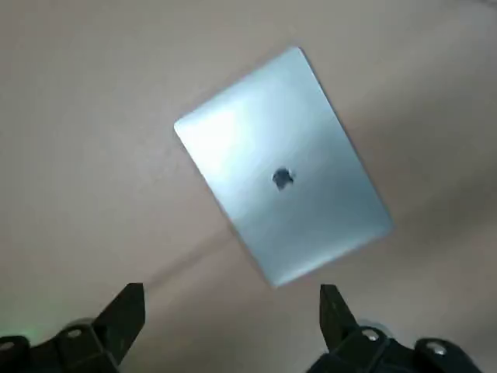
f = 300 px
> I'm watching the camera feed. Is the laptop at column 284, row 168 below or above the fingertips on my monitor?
above
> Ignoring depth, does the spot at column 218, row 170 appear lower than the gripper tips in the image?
no
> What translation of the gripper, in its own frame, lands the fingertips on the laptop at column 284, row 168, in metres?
right: 0.056 m, then up: 0.046 m, then forward: 0.318 m
